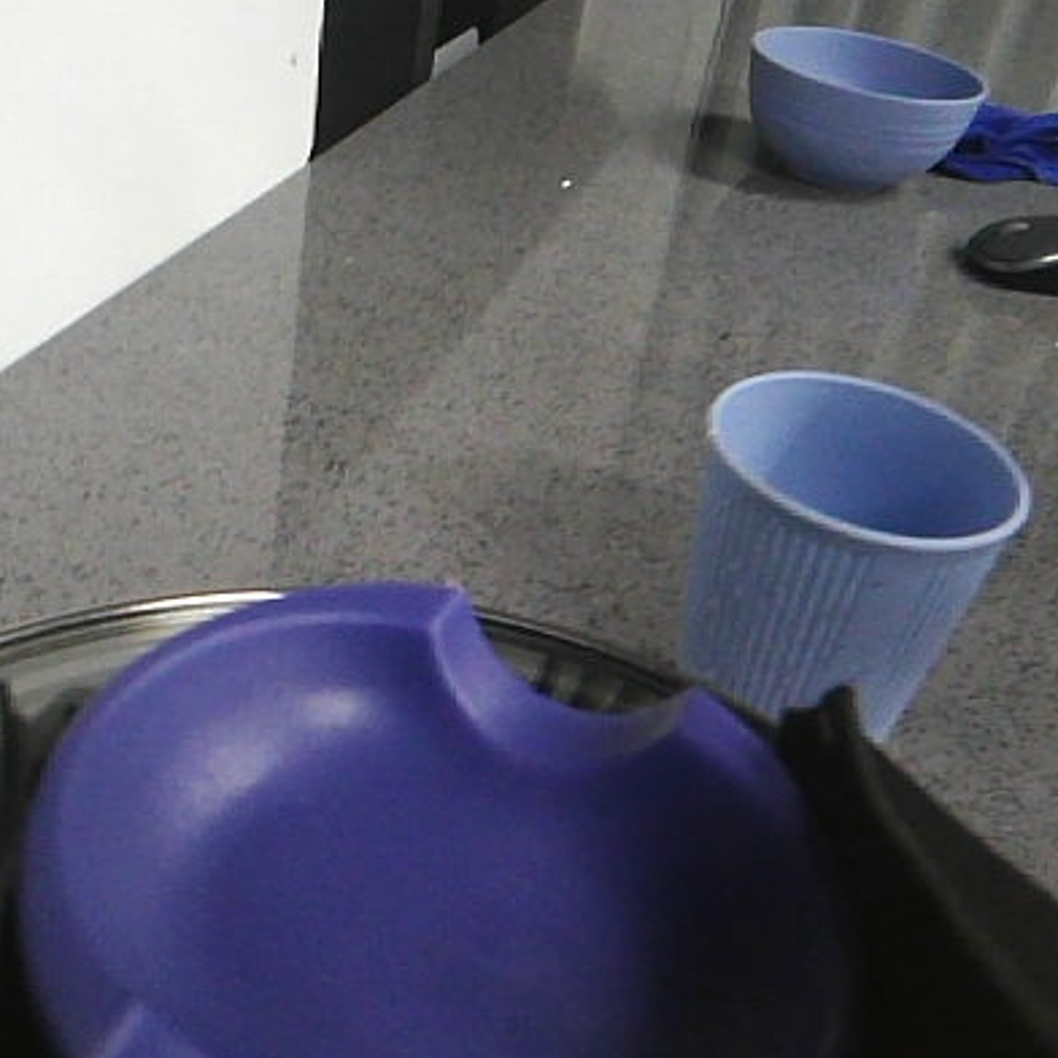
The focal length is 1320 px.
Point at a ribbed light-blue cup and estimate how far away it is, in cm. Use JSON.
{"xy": [862, 112], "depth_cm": 78.2}
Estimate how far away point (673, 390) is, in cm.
58.7
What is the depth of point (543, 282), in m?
0.662
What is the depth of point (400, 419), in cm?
53.1
